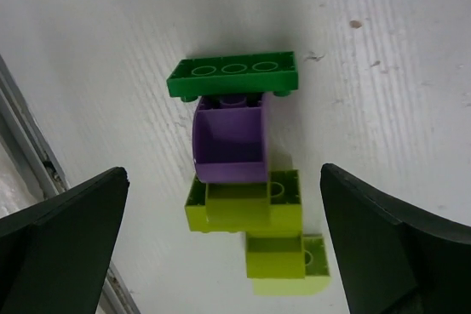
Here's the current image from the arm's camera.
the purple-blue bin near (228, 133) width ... 3.2cm
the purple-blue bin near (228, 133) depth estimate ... 15.3cm
